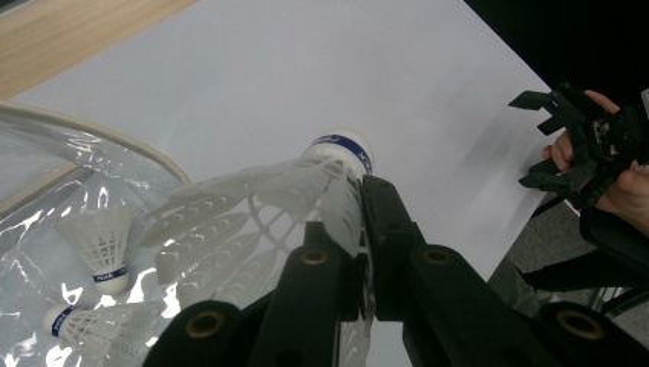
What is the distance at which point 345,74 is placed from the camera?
0.43m

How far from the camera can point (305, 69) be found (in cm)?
42.1

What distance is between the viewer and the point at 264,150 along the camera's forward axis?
38.0 cm

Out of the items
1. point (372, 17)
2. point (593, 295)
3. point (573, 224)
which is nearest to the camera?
point (372, 17)

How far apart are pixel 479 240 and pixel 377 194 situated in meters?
0.38

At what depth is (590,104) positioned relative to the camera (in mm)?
376

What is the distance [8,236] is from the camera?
0.30 meters

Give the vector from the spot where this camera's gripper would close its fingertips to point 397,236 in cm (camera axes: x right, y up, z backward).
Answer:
(0.7, -0.5, 3.6)

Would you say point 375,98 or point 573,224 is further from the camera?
point 573,224

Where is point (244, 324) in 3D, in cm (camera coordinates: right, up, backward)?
(-1.5, -2.6, -6.1)

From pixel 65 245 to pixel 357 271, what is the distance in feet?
1.10

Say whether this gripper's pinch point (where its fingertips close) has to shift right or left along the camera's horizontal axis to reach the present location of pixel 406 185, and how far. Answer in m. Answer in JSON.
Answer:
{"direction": "right", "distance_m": 0.093}

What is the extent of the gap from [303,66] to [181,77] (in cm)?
14.6

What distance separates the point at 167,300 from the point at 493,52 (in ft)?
1.83

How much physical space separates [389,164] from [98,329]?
0.35 m

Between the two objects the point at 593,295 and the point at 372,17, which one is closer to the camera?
the point at 372,17

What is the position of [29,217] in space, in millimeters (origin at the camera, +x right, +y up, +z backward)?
(-272, -31, -303)

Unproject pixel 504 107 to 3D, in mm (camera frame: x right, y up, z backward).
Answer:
(267, 114, -493)

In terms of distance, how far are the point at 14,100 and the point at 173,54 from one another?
0.16m

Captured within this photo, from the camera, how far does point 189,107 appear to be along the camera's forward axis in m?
0.37

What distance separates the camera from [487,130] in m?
0.47

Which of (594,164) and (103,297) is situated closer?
(103,297)

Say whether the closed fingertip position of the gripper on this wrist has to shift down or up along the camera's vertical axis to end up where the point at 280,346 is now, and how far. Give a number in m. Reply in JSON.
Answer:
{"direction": "down", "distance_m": 0.017}

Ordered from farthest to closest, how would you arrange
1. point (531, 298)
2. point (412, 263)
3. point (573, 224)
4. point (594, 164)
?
1. point (573, 224)
2. point (531, 298)
3. point (594, 164)
4. point (412, 263)

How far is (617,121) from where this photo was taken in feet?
1.16

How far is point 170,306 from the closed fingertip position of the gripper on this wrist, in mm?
278

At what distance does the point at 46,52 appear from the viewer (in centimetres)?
34.9
